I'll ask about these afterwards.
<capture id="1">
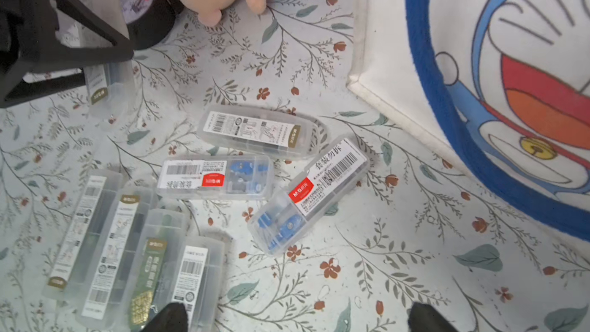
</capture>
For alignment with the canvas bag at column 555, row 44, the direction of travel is right.
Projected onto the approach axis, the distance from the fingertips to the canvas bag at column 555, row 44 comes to 3.2 in.
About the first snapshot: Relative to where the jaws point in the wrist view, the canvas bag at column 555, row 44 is 2.9 in up.
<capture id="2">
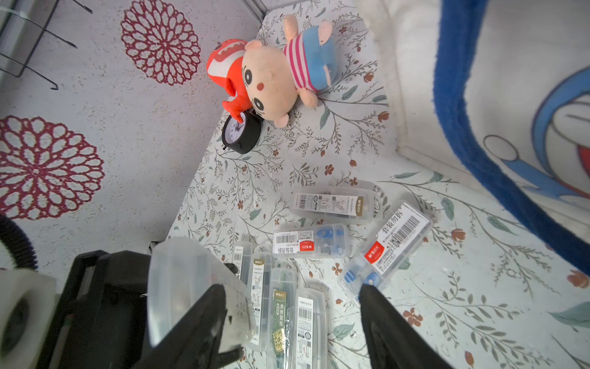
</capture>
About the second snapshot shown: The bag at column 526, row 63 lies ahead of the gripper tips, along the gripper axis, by 1.8 in.
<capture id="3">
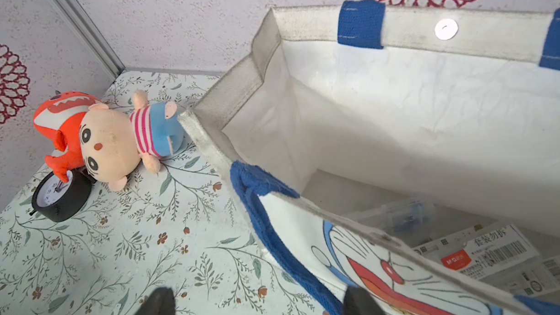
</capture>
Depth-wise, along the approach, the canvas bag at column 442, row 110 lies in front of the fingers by 6.7 in.
